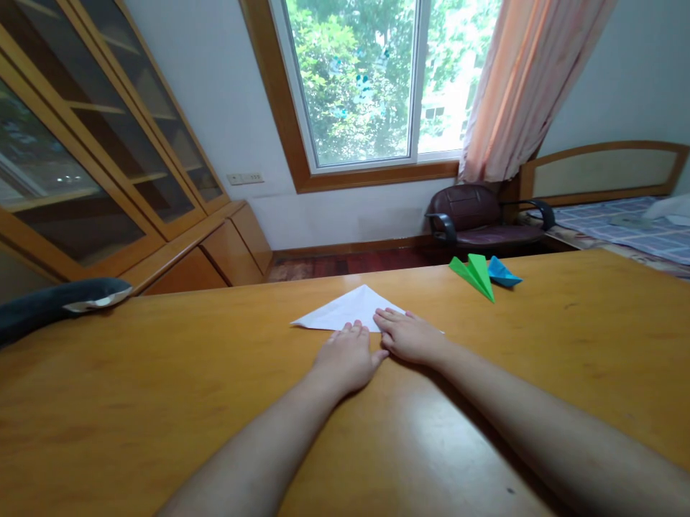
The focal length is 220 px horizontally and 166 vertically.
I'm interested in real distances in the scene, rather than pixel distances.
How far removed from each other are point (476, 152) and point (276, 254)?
179.0 cm

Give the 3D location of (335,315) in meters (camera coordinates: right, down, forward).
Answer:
(-0.020, 0.156, 0.465)

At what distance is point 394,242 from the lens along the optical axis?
205.1 cm

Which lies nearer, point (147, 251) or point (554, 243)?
point (147, 251)

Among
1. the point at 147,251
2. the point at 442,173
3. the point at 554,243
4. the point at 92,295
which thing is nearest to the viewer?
the point at 92,295

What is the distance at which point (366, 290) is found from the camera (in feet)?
1.722

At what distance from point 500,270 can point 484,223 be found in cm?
138.6

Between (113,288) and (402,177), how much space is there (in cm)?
169.3

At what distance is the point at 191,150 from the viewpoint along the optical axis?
1344 millimetres

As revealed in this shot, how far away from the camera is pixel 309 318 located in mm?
457

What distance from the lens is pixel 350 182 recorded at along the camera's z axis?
1.588 metres

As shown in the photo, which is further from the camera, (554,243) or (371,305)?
(554,243)

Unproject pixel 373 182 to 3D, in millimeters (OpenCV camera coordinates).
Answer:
(204, -732, 1631)

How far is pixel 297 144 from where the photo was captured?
55.01 inches

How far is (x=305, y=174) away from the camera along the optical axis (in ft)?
5.031

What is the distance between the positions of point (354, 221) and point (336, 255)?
0.435m

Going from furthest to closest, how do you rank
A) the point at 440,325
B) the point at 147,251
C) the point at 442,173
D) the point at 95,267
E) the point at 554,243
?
1. the point at 442,173
2. the point at 554,243
3. the point at 147,251
4. the point at 95,267
5. the point at 440,325

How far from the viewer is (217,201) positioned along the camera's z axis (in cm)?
145.1

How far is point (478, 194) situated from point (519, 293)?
145.9 centimetres

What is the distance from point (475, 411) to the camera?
0.929 ft

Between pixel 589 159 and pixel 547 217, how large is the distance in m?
0.731

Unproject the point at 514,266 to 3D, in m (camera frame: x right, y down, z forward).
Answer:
(0.445, 0.029, 0.599)

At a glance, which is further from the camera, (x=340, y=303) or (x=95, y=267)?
(x=95, y=267)
